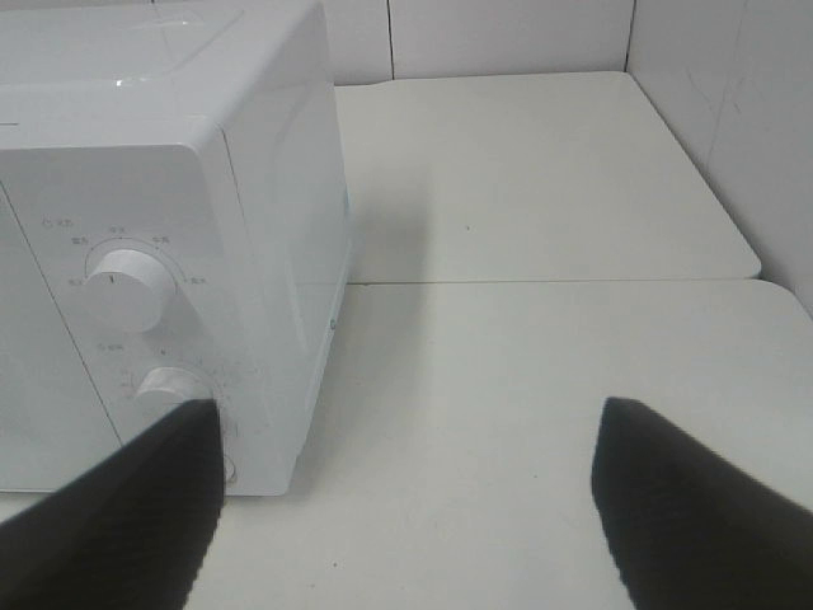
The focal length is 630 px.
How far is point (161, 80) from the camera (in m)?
0.334
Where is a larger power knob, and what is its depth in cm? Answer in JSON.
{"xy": [131, 289], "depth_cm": 28.9}
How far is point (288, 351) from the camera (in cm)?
40.1
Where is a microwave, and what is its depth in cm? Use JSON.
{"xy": [175, 209], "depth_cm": 28.3}
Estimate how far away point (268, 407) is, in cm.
36.1
